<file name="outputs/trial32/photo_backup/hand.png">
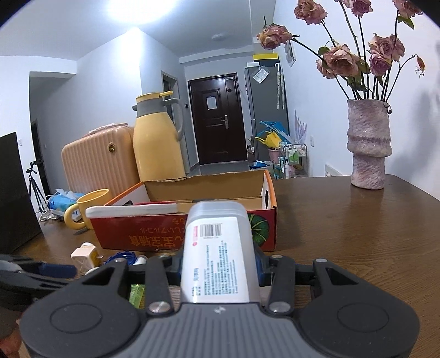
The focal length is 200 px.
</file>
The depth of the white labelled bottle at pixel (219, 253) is 0.09 meters.
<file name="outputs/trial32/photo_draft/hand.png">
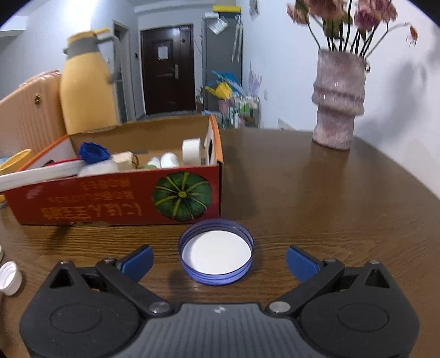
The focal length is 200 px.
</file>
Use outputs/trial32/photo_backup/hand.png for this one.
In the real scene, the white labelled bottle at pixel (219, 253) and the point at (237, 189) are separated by 0.41 meters, point to point.
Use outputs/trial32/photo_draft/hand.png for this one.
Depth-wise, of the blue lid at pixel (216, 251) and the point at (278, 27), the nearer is the blue lid at pixel (216, 251).
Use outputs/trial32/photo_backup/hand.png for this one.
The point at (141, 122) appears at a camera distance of 0.52 meters.
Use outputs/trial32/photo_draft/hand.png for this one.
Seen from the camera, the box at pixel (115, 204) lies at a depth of 0.20 meters.
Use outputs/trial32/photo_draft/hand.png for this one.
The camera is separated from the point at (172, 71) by 3.76 meters.
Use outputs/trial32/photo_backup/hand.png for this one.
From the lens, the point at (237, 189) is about 0.50 meters away.
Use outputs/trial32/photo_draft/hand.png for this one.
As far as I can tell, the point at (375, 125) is 0.47 meters from the camera.
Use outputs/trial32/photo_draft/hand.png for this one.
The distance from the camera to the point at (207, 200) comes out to 0.20 meters.
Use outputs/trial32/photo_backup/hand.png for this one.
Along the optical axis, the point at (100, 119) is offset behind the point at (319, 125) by 1.21 meters.
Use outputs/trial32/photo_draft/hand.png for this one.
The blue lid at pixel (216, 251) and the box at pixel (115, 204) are 0.12 meters apart.
